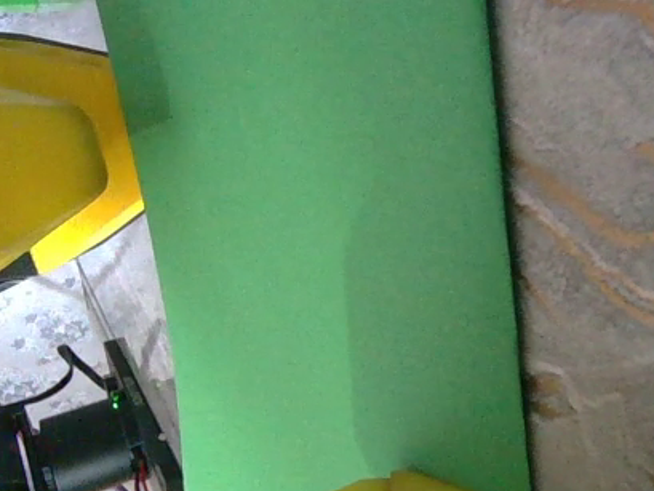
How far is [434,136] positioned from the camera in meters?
0.07

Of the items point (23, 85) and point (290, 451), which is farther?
point (23, 85)

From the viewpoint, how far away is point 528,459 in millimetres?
73

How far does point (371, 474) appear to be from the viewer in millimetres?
99

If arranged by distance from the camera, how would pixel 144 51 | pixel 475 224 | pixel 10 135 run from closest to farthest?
pixel 475 224 < pixel 10 135 < pixel 144 51

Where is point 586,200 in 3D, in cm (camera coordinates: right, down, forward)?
(2.4, -0.4, 5.7)

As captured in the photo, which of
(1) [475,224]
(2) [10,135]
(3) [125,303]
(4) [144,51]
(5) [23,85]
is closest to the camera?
(1) [475,224]

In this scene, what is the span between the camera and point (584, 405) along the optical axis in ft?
0.20

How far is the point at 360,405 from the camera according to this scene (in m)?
0.10

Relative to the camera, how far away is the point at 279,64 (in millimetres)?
92

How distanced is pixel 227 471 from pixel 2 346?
65.6cm

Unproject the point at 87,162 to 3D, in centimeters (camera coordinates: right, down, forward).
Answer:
(-3.9, -1.4, 10.7)

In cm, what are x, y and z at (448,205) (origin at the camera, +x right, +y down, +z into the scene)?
(1.4, -0.5, 7.1)

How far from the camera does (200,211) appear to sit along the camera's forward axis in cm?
12.4

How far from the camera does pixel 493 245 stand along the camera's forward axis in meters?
0.07

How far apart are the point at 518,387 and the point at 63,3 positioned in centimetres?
34.4

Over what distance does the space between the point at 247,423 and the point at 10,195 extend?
64 millimetres

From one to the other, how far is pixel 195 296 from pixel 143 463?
36.2cm

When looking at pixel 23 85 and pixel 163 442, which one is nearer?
pixel 23 85

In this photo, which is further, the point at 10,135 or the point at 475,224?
the point at 10,135

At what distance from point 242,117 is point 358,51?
1.24 inches

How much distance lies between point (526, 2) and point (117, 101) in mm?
110

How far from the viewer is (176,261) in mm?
140
